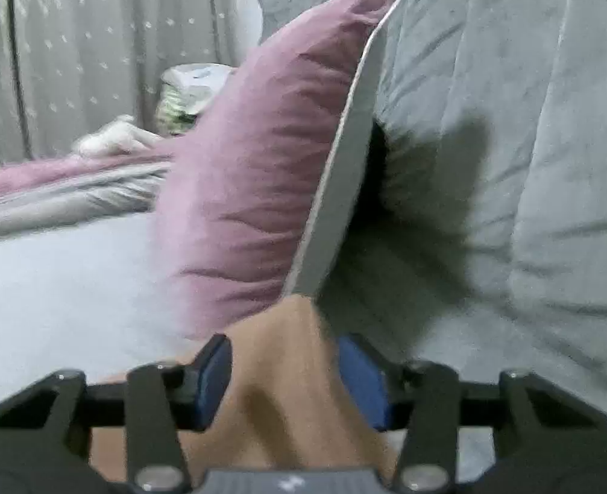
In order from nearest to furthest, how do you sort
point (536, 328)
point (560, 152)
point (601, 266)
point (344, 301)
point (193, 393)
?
point (193, 393)
point (601, 266)
point (560, 152)
point (536, 328)
point (344, 301)

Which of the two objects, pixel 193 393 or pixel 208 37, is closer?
pixel 193 393

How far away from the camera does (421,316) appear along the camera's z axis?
43.8 centimetres

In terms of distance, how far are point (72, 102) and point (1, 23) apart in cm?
67.7

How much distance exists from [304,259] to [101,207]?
76.7 centimetres

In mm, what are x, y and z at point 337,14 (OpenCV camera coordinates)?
(29, -188, 329)

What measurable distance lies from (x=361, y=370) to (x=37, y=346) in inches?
21.33

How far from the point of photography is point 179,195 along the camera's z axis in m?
0.483

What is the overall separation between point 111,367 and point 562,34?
547mm

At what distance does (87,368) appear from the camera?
456mm

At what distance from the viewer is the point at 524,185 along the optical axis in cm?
32.0

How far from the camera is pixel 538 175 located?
0.305 meters

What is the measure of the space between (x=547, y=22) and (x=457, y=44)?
0.129 m

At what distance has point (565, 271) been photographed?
277mm

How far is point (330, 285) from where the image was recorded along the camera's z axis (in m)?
0.574

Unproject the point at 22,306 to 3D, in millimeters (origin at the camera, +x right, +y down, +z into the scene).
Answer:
(-443, 96, 606)

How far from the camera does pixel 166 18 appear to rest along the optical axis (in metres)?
2.231

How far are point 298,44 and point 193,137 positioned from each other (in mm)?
245

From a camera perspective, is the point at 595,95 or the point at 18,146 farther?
the point at 18,146

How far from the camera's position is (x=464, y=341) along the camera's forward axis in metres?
0.380

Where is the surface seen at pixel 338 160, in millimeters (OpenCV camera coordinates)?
(29, -71, 364)

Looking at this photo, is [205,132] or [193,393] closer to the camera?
[193,393]

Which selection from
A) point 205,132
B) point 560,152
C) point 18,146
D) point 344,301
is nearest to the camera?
point 560,152
